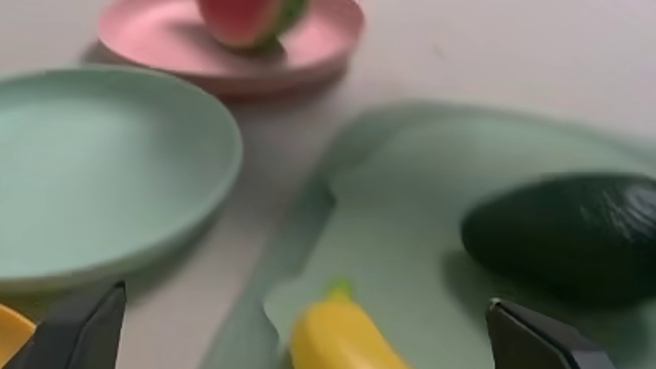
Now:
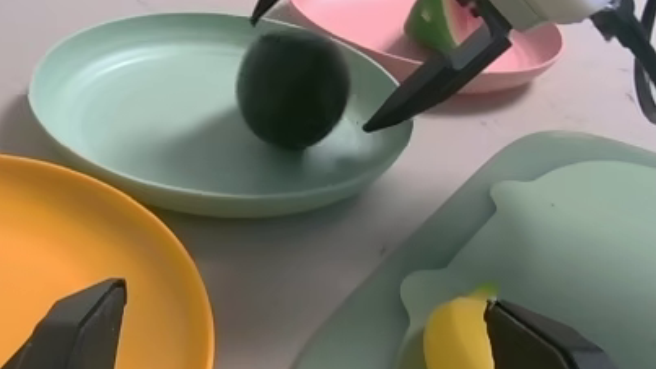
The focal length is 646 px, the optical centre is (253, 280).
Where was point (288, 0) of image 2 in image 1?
[98, 41]
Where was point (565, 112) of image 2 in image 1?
[382, 85]
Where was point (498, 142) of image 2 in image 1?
[327, 131]
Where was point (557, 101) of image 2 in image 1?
[373, 75]
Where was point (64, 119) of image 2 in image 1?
out of view
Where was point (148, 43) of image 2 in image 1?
out of view
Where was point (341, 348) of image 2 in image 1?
out of view
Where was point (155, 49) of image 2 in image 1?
out of view
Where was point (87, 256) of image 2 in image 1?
out of view
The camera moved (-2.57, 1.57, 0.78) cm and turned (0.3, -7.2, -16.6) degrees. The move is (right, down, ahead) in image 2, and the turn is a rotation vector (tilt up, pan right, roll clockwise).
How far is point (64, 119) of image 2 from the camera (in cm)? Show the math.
Match in image 1: out of view, so can't triangulate
Estimated depth ≈ 32.6 cm
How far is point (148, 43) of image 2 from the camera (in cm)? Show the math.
Match in image 1: out of view, so can't triangulate
Estimated depth ≈ 38.5 cm
